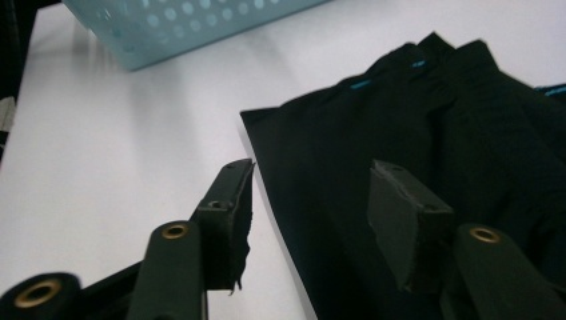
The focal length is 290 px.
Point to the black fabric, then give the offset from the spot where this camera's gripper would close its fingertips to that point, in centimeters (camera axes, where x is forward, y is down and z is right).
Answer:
(427,134), offset (5.1, -2.1, 7.3)

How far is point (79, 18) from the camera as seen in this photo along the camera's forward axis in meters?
0.214

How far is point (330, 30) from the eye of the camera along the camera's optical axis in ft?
0.843

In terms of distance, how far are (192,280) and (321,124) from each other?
14.3cm

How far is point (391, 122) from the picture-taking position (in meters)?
0.172

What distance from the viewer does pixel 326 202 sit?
0.153 metres

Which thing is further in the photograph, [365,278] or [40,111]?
[40,111]

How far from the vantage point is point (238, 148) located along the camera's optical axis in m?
0.199

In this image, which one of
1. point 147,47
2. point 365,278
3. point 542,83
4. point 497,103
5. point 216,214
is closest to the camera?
point 216,214

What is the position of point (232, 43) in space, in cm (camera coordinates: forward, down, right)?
(26.8, -10.8, -4.6)

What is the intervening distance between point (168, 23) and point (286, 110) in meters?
0.138

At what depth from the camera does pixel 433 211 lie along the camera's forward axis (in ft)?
0.216

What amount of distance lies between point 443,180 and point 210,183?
134 mm

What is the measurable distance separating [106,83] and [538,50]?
0.349 m

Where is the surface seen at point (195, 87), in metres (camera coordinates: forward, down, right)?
(0.241, -0.060, -0.072)

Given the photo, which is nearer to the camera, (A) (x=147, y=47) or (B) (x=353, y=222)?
(B) (x=353, y=222)

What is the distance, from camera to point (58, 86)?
27.2cm

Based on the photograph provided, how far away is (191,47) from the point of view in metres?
0.265
